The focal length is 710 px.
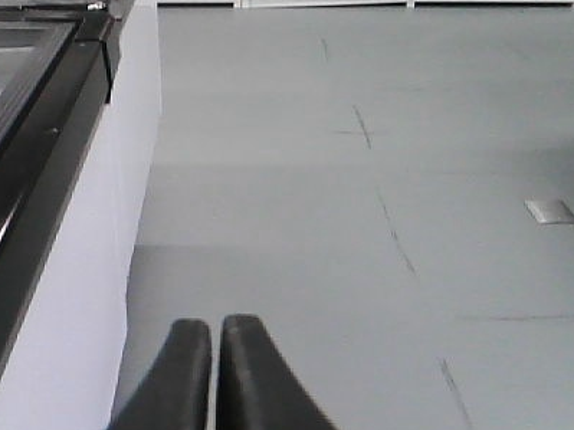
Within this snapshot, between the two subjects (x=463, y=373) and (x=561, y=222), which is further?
(x=561, y=222)

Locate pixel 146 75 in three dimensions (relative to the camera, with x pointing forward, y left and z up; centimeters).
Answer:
(147.7, 29.9, 29.6)

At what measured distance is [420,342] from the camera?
1.636m

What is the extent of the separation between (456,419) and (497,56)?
2.219m

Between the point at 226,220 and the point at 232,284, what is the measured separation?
28.9 centimetres

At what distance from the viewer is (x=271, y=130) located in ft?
8.336

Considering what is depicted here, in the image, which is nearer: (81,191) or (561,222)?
(81,191)

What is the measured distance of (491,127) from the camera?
264.1 cm

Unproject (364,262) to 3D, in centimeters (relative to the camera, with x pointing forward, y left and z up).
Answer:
(188.6, -20.0, -12.3)

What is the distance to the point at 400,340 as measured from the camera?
1.641m

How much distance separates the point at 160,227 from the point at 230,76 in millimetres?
1190

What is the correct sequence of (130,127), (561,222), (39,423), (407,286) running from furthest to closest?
1. (561,222)
2. (407,286)
3. (130,127)
4. (39,423)

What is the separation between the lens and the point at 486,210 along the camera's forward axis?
7.030ft

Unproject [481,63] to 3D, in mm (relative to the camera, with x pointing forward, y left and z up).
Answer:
(3201, -845, 665)

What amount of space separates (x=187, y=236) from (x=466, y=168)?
0.965 meters

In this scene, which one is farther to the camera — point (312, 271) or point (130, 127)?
point (312, 271)

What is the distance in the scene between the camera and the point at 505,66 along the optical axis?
3.174 m

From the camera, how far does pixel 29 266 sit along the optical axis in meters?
0.506

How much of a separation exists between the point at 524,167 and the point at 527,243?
0.459 meters

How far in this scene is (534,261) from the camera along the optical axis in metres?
1.935

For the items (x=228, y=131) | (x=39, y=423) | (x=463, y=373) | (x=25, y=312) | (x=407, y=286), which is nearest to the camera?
(x=25, y=312)

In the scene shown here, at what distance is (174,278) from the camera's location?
1780 mm

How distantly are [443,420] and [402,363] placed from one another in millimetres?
161
